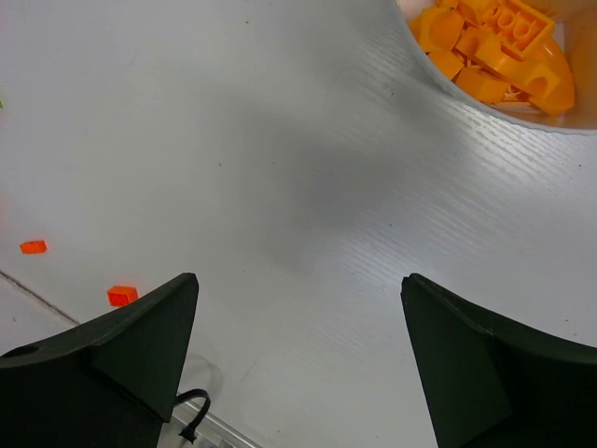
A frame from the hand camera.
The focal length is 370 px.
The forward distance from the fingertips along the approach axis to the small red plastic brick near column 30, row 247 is 13 cm.
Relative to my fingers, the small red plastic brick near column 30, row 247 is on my left.
